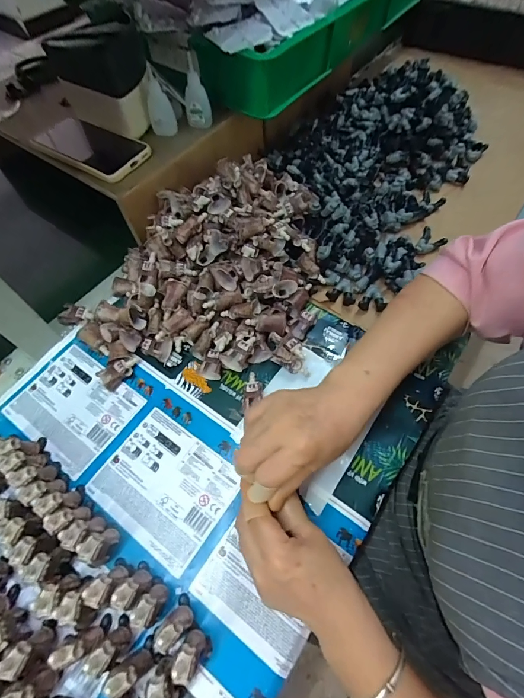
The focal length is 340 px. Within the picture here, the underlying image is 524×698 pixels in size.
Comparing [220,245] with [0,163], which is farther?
[0,163]

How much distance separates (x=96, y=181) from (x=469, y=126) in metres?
0.638

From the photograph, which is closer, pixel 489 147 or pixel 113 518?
pixel 113 518

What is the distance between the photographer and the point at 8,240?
24.91 inches

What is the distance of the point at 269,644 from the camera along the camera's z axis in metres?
0.293

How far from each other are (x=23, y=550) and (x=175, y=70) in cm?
64.8

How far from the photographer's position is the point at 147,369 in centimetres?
42.2

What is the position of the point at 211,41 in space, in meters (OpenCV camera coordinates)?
(-0.065, -0.401, 0.450)

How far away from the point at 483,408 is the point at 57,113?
706 mm

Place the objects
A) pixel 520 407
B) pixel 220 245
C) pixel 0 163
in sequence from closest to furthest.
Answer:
pixel 520 407
pixel 220 245
pixel 0 163

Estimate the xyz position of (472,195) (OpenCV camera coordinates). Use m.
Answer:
(0.357, -0.261, 0.586)

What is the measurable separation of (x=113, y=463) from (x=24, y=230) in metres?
0.516

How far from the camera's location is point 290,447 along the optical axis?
0.874 feet

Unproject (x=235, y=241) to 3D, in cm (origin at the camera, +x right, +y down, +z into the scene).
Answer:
(-3.5, -13.8, 44.3)

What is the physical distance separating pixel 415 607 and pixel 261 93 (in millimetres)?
664

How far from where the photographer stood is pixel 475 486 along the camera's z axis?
0.233 meters

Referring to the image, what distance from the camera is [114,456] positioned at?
37.3cm

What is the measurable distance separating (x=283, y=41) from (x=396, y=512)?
0.609 metres

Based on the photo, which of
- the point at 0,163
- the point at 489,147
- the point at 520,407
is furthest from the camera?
the point at 0,163

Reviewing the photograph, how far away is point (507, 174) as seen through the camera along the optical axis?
0.629 meters

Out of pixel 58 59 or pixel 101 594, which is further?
pixel 58 59

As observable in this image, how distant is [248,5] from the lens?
0.465 metres

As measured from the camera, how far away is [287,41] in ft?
1.486
